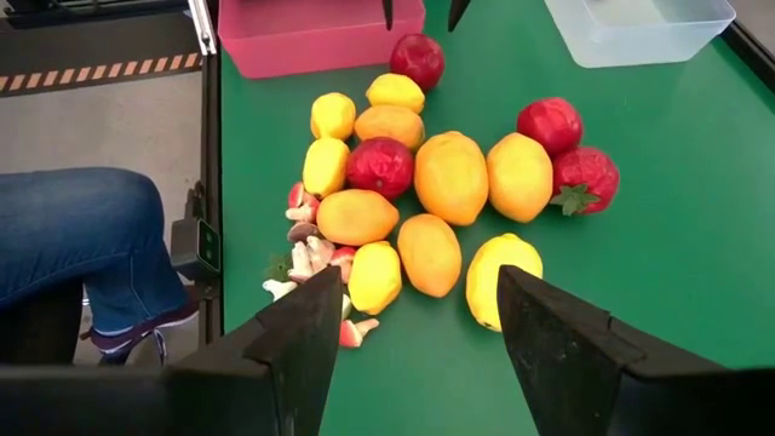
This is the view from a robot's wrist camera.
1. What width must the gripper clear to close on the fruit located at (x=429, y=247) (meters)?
Maybe 0.054 m.
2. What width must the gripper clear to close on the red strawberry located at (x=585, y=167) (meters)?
Maybe 0.064 m.
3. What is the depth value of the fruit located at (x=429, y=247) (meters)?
Depth: 0.363 m.
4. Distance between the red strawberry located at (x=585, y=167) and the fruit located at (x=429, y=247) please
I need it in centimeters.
They're about 18.5 cm apart.
